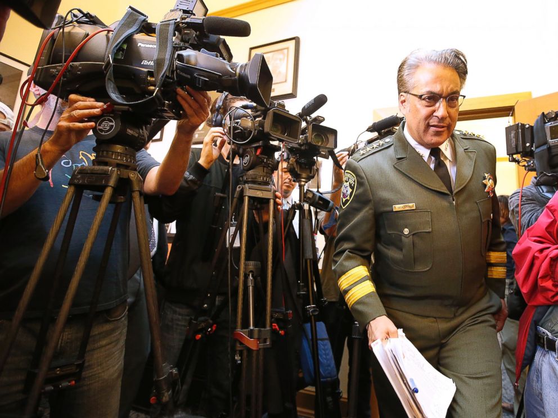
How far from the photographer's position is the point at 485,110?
2.33 meters

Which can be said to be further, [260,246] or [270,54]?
[270,54]

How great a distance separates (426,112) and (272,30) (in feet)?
8.08

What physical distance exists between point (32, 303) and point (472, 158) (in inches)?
53.6

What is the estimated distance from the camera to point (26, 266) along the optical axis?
81 cm

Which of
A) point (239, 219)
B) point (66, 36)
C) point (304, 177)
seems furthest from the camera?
point (304, 177)

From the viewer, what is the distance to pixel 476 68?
7.77ft

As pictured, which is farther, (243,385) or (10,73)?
(10,73)

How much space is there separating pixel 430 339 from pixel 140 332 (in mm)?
1094

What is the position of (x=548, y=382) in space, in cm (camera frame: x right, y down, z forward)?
(84, 54, 105)

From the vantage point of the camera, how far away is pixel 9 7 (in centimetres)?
48

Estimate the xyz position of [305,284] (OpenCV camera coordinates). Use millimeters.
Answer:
(115, 324, 1453)

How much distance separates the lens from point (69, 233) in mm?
718

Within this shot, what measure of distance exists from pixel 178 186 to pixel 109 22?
3.50 meters

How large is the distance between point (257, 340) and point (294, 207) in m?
0.65

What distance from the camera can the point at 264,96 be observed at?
923 millimetres

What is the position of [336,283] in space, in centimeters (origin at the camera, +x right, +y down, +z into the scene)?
(31, 40, 182)

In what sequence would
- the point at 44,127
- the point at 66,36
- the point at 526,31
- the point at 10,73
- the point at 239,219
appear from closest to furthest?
the point at 66,36, the point at 44,127, the point at 239,219, the point at 526,31, the point at 10,73

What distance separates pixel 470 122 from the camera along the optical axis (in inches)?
189

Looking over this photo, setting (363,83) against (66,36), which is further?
(363,83)

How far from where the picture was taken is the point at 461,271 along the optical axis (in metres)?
1.03

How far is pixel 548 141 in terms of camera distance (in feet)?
4.14

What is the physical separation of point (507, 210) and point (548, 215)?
6.14 feet
